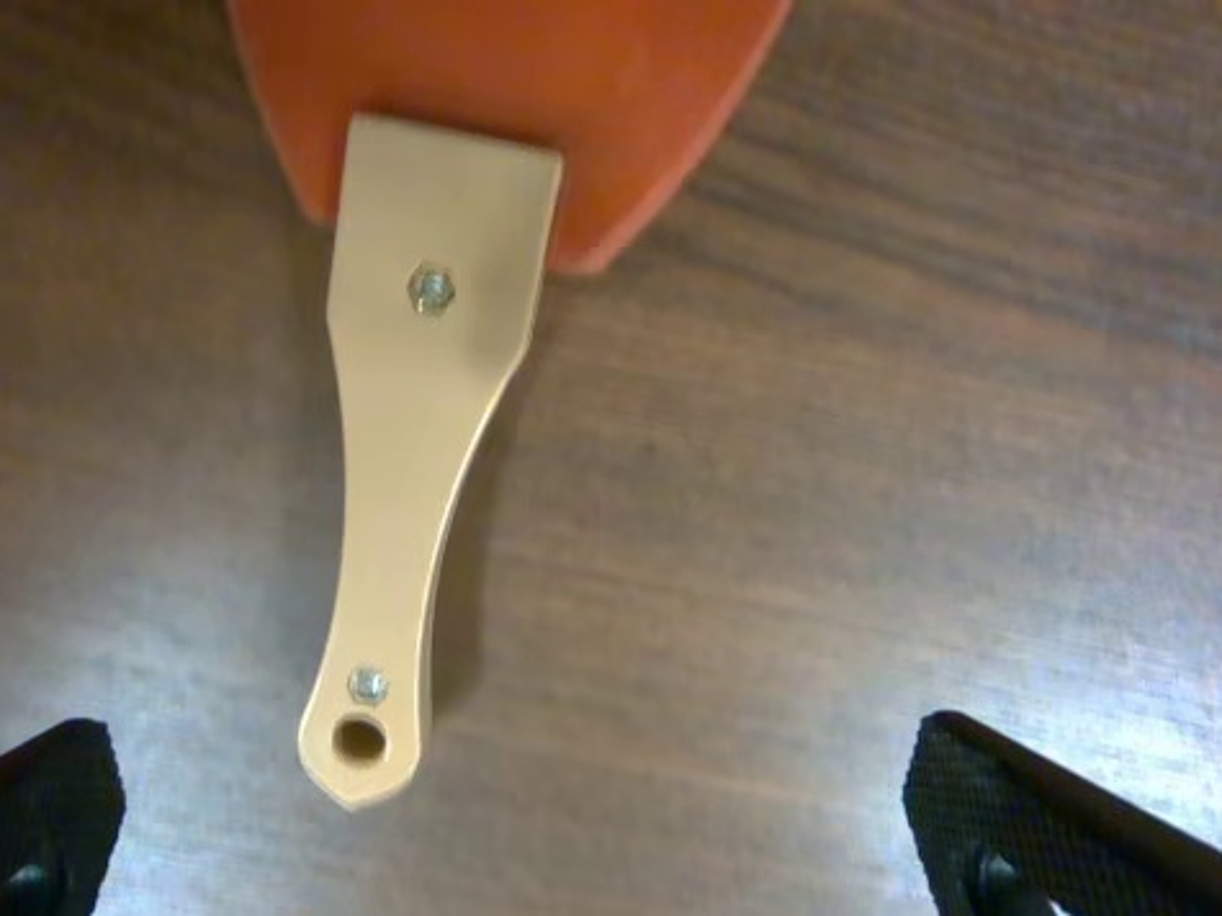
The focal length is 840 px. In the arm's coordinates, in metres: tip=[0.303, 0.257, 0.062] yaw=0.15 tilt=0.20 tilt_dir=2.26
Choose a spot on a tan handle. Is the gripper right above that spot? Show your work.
Tan handle: pixel (446, 191)
Where the gripper would land: (553, 535)
Gap right in the image ≈ -0.017 m
Gap up in the image ≈ 0.064 m
Image right, in the arm's axes = (cos(yaw), sin(yaw)) = (cos(0.15), sin(0.15)) = (0.989, 0.149)
Image up, in the arm's axes = (-sin(yaw), cos(yaw)) = (-0.149, 0.989)
Move = gap right * image right + gap up * image up = -0.017 * (0.989, 0.149) + 0.064 * (-0.149, 0.989) = (-0.026, 0.061) m
Target = tip + move = (0.303, 0.257) + (-0.026, 0.061) = (0.277, 0.318) m
Distance to move = sqrt((-0.026)^2 + 0.061^2) = 0.066 m
Lined up (within 0.02 m)? 0.066 >= 0.02, so no
